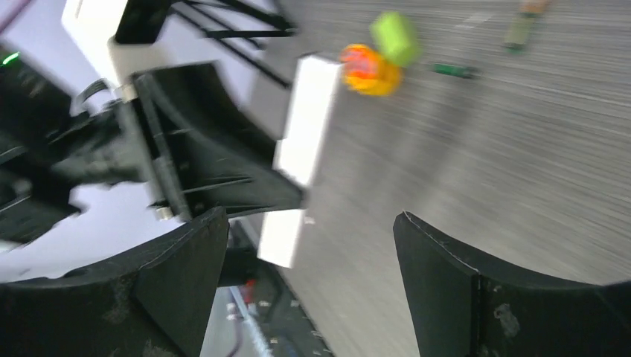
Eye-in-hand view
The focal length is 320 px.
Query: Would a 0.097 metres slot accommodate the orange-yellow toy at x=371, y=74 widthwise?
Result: Yes
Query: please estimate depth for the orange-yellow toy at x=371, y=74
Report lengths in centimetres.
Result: 33.0 centimetres
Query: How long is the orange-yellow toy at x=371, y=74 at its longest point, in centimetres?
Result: 7.3 centimetres
